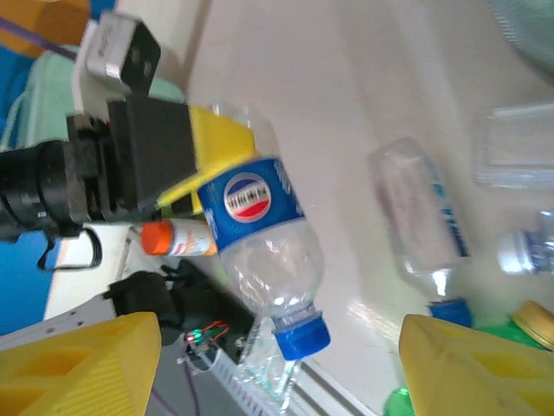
If this photo were turned upside down, would the blue-labelled bottle near (x=266, y=240) show up to the left or right of the yellow cap near (x=531, y=316)?
Answer:
right
Which direction, left or right, is a sideways-moving arm going if it passes over the yellow cap near (x=531, y=316) before the blue-labelled bottle near (x=266, y=240)?
Answer:
left
Scanning the photo from top to bottom, do you reach the yellow cap near (x=531, y=316) after the blue-labelled bottle near (x=266, y=240)?
Answer:
yes
With y growing downward, would a filter keeping objects whose y is smaller than the y of the blue-labelled bottle near (x=266, y=240) keep the yellow cap near (x=531, y=316)?
Answer:
no
